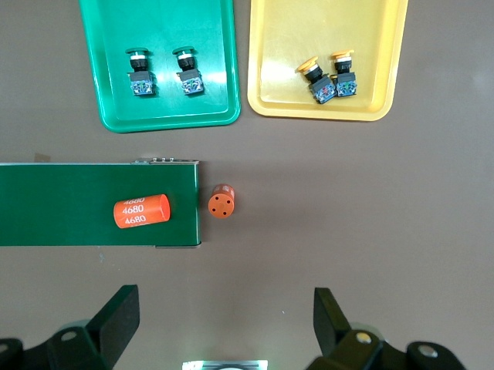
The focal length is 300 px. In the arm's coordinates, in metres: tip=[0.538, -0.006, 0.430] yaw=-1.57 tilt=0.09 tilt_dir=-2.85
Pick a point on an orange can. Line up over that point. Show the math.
Orange can: pixel (148, 210)
Spot straight below the gripper: (235, 172)
Error right in the image ≈ -0.147 m
Error up in the image ≈ -0.047 m
Image right, in the arm's axes = (cos(yaw), sin(yaw)) = (cos(-1.57), sin(-1.57)) = (0.001, -1.000)
Image up, in the arm's axes = (-sin(yaw), cos(yaw)) = (1.000, 0.001)
Move = error right × image right + error up × image up = -0.147 × (0.001, -1.000) + (-0.047) × (1.000, 0.001) = (-0.047, 0.147) m
New position = tip + move = (0.538, -0.006) + (-0.047, 0.147) = (0.491, 0.141) m
Distance to move = √((-0.047)² + 0.147²) = 0.154 m
Lined up before the move (within 0.02 m)? 0.154 ≥ 0.02, so no
